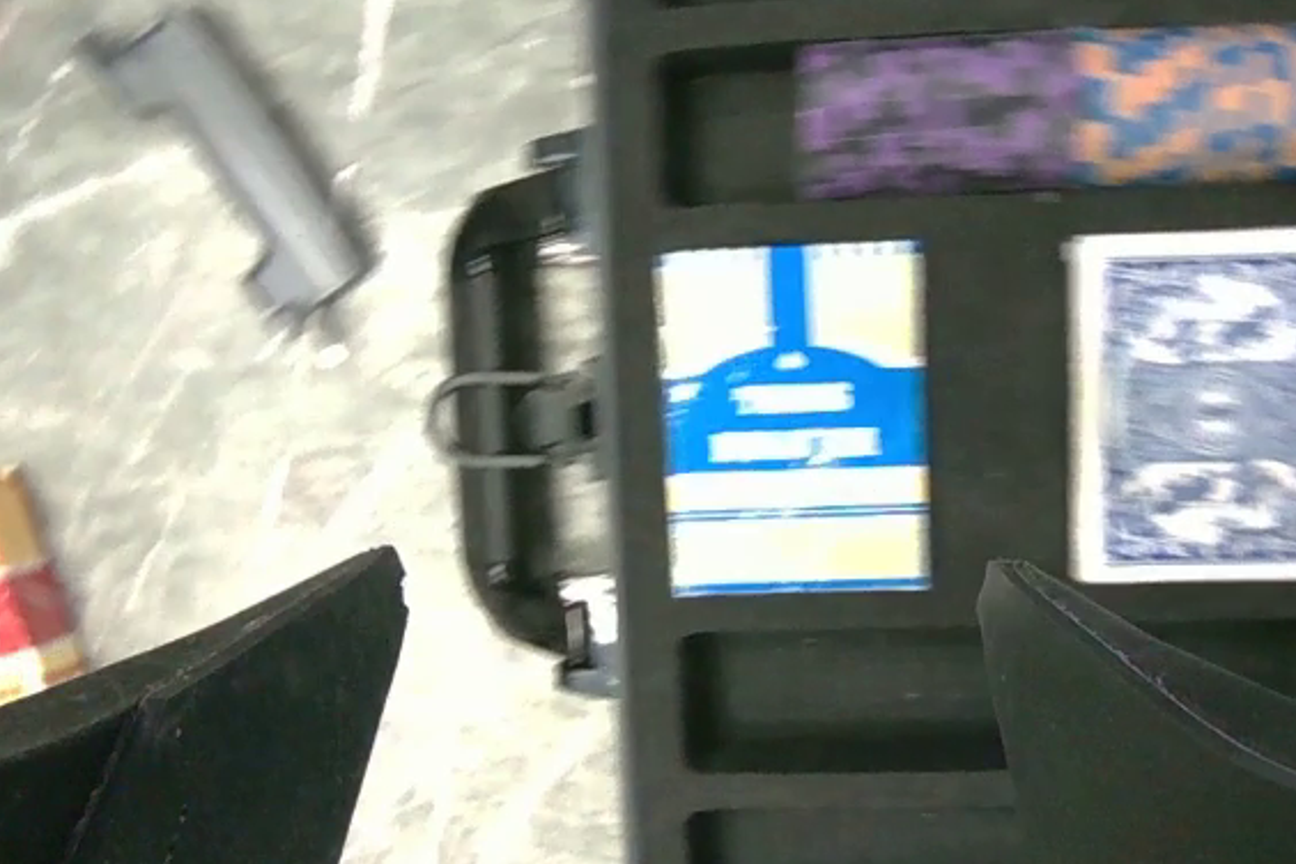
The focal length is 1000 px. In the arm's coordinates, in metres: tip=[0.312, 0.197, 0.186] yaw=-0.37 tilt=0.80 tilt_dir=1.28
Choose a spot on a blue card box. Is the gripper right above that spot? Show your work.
Blue card box: at (793, 414)
Going straight down, the gripper lands at: (743, 488)
Offset right in the picture: about 0.014 m
Offset up in the picture: about 0.020 m
Picture right, in the arm's axes = (cos(yaw), sin(yaw)) = (cos(-0.37), sin(-0.37)) = (0.932, -0.362)
Picture up, in the arm's axes = (-sin(yaw), cos(yaw)) = (0.362, 0.932)
Move = offset right * picture right + offset up * picture up = 0.014 * (0.932, -0.362) + 0.020 * (0.362, 0.932) = (0.020, 0.014) m
New position = tip + move = (0.312, 0.197) + (0.020, 0.014) = (0.332, 0.211) m
Distance to move = sqrt(0.020^2 + 0.014^2) = 0.024 m
Lined up (within 0.02 m)? 0.024 >= 0.02, so no
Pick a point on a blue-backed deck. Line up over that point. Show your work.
Blue-backed deck: at (1205, 403)
Going straight down, the gripper lands at: (743, 488)
Offset right in the picture: about 0.118 m
Offset up in the picture: about 0.022 m
Picture right, in the arm's axes = (cos(yaw), sin(yaw)) = (cos(-0.37), sin(-0.37)) = (0.932, -0.362)
Picture up, in the arm's axes = (-sin(yaw), cos(yaw)) = (0.362, 0.932)
Move = offset right * picture right + offset up * picture up = 0.118 * (0.932, -0.362) + 0.022 * (0.362, 0.932) = (0.118, -0.022) m
New position = tip + move = (0.312, 0.197) + (0.118, -0.022) = (0.430, 0.175) m
Distance to move = sqrt(0.118^2 + (-0.022)^2) = 0.120 m
Lined up before the move (within 0.02 m)? 0.120 >= 0.02, so no
